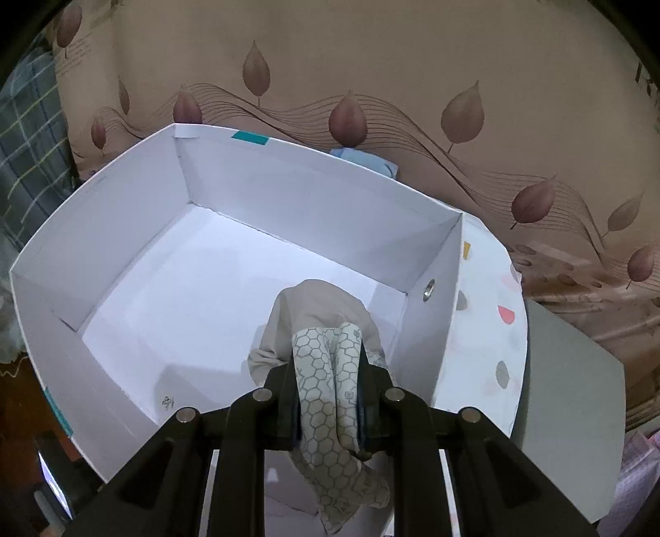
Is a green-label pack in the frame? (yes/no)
No

